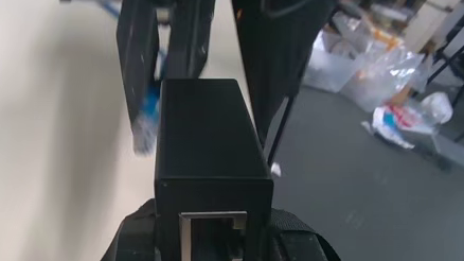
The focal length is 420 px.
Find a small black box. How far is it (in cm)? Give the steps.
Position in the image: (213, 178)
Edge pixels: (157, 231), (264, 231)
Span in pixels = 264 - 157 = 107 px
Real span ≈ 2.0 cm
Depth = focal length · real span / span in pixels = 420 · 2.0 / 107 = 7.9 cm
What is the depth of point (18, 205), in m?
0.216
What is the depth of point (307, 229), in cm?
7.9
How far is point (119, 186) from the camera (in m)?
0.251
